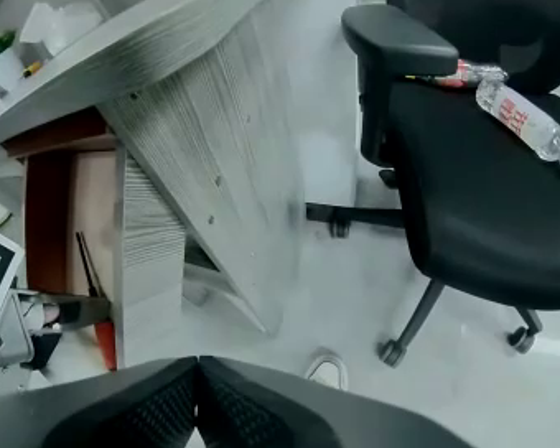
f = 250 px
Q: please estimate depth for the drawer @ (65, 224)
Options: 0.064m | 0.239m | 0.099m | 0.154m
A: 0.239m
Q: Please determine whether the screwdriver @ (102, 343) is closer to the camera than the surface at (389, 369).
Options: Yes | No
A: Yes
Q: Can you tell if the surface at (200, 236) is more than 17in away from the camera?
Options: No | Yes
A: No
